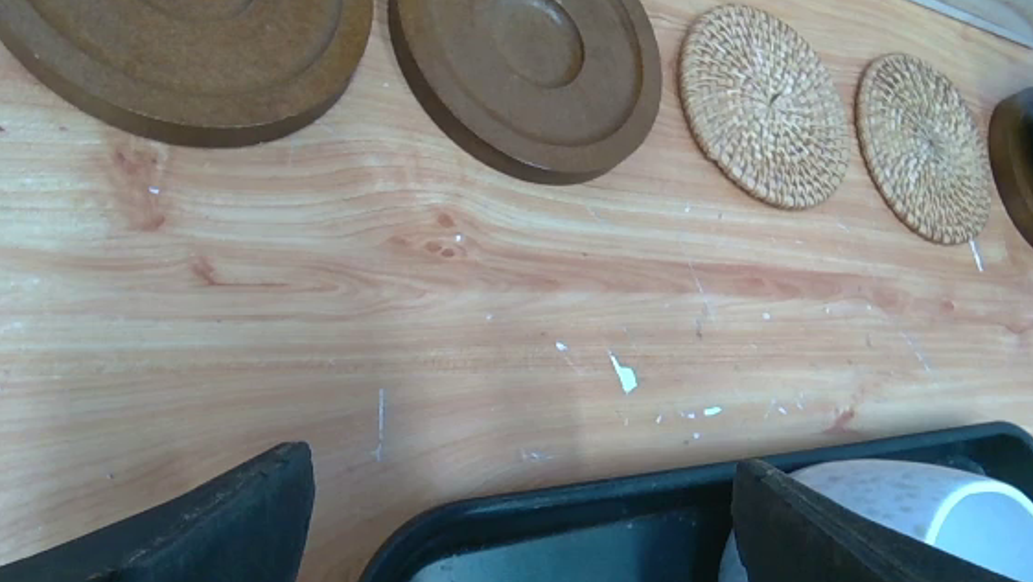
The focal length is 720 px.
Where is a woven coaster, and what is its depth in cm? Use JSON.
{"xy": [763, 107], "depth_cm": 31.8}
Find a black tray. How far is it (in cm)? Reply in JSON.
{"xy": [599, 562], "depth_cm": 24.1}
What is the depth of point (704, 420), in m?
0.277
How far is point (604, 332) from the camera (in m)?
0.263
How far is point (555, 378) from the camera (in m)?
0.249
